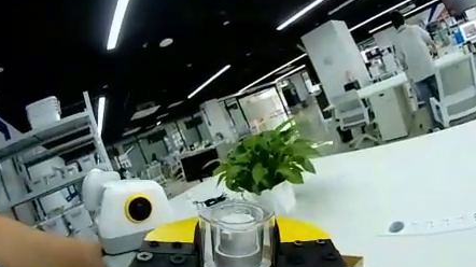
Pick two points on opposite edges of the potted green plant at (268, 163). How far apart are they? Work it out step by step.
Physical size: about 28.4 cm
Edge pixels: (250, 194), (293, 124)
Size in pixels = sqrt((293 - 250)^2 + (194 - 124)^2) = 82 px
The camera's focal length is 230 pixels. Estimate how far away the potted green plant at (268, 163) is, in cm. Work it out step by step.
Depth = focal length * physical size / size in pixels = 230 * 28.4 / 82 = 79.7 cm
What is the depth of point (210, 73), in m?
5.310
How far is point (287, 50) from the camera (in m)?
5.486
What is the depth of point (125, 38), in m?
2.584
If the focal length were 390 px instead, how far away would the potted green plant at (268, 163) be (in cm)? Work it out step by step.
Depth = focal length * physical size / size in pixels = 390 * 28.4 / 82 = 135.1 cm
